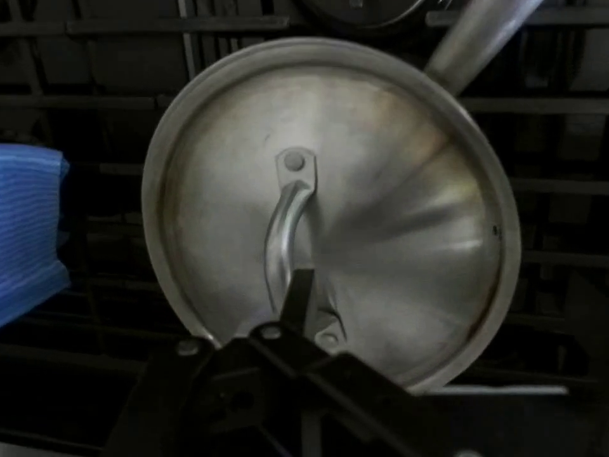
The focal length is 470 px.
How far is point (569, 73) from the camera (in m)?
0.31
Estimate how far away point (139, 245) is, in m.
0.40
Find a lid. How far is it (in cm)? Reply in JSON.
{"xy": [313, 140], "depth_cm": 21.4}
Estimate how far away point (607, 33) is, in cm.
29.9
